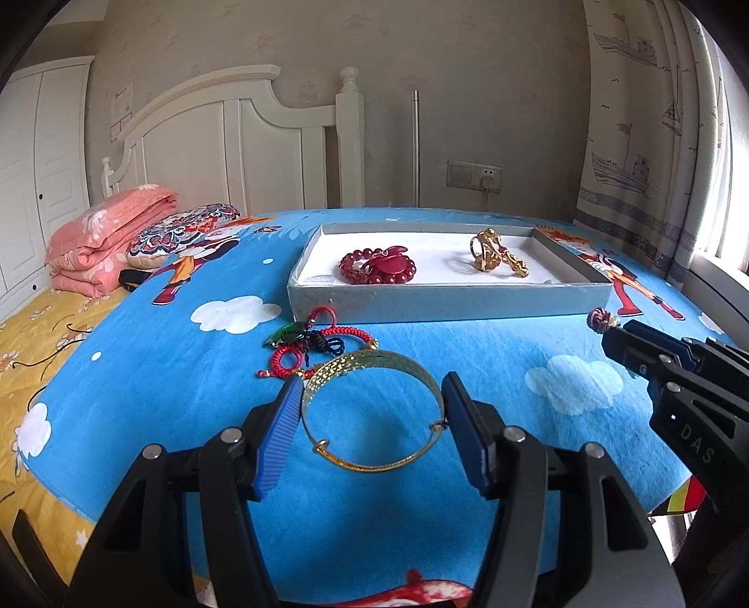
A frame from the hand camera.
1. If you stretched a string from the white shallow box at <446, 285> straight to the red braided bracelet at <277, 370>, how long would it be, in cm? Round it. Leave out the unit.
13
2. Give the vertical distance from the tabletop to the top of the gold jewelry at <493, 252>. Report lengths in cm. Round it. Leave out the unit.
4
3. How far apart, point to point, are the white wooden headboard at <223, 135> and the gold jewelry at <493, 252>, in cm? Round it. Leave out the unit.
105
